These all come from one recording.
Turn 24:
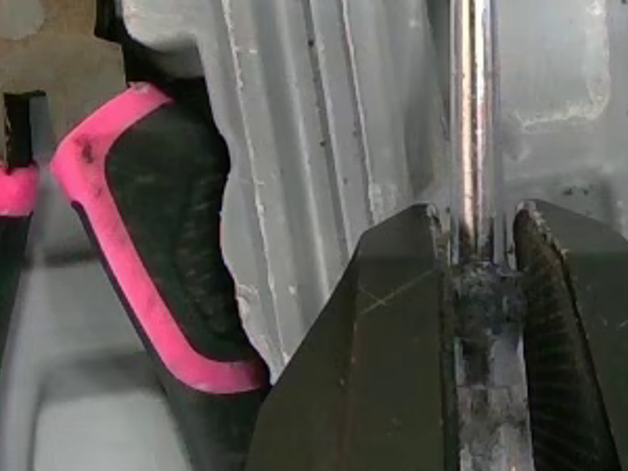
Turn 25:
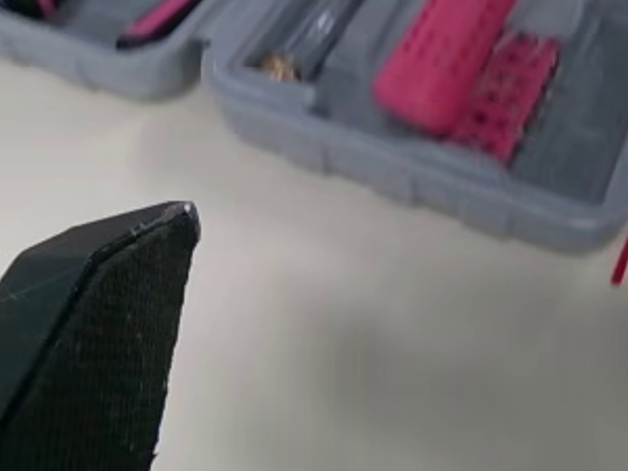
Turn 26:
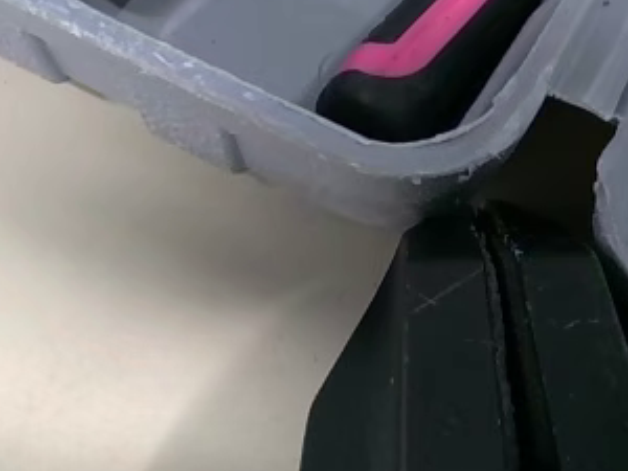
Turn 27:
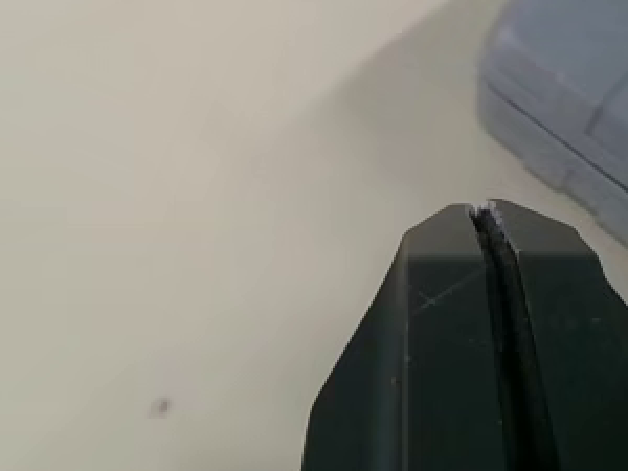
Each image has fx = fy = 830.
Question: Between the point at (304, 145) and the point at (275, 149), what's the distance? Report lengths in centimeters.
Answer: 0.8 cm

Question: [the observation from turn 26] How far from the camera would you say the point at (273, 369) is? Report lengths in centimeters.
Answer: 9.6 cm

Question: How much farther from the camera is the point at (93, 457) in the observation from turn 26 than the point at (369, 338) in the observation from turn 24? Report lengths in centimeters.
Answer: 2.6 cm

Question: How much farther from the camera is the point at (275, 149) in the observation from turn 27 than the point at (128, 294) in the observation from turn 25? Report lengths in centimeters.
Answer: 13.6 cm

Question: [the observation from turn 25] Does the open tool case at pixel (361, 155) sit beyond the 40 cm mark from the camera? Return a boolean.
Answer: False

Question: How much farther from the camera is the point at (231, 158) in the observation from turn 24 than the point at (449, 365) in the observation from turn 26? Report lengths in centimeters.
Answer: 5.1 cm

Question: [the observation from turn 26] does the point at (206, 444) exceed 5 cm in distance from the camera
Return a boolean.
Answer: True

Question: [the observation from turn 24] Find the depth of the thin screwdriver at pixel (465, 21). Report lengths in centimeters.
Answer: 10.1 cm

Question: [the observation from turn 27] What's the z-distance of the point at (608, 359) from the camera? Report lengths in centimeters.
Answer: 6.4 cm

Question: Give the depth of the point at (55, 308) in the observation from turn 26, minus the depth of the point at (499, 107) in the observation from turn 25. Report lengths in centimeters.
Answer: -10.7 cm

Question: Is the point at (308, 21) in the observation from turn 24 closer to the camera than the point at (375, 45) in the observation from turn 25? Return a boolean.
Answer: True

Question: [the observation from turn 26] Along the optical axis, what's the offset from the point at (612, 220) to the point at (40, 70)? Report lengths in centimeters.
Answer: 2.9 cm

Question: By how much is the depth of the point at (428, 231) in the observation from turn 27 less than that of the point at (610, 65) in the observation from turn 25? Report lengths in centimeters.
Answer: 13.9 cm

